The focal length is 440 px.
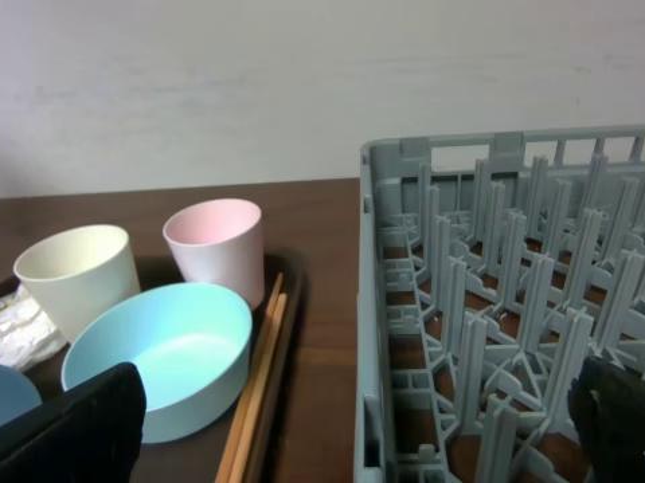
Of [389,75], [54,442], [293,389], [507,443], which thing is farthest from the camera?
[389,75]

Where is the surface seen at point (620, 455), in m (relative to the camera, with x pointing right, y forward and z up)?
(0.051, 0.071, -0.037)

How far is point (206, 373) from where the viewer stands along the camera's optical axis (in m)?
0.32

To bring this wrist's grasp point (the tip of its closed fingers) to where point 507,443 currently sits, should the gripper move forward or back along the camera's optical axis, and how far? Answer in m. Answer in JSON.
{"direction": "forward", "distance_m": 0.118}

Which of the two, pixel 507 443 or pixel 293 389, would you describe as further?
pixel 293 389

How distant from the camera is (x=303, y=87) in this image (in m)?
0.57

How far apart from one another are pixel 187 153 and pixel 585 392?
2.030 feet

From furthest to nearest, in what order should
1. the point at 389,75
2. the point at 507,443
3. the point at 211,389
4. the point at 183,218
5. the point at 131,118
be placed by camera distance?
the point at 131,118 → the point at 389,75 → the point at 183,218 → the point at 211,389 → the point at 507,443

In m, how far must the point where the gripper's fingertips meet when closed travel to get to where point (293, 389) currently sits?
0.22

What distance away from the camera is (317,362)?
32.6cm

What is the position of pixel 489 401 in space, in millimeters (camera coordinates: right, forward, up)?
(103, 260, -98)

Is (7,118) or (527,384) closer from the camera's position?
(527,384)

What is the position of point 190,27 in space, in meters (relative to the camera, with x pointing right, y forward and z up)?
(-0.162, 0.546, 0.265)

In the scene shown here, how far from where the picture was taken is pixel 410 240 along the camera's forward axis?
44.9cm

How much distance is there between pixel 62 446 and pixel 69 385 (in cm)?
23.3

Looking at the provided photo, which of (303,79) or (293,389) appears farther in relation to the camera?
(303,79)

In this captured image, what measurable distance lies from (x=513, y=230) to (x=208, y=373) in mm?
245

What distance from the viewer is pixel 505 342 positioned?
304mm

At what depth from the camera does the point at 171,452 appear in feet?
0.89

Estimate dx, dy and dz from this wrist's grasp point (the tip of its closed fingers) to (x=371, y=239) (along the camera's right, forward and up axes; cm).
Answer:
(2.6, 18.7, 3.6)

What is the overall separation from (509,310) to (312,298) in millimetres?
168

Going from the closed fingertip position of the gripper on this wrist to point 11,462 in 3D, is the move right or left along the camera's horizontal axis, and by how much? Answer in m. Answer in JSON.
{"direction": "left", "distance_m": 0.050}

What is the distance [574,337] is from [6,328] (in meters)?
0.41

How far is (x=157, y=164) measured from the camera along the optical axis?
643 millimetres

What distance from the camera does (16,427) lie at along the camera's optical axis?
2.76 inches

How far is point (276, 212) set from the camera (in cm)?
55.1

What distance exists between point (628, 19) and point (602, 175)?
0.26 m
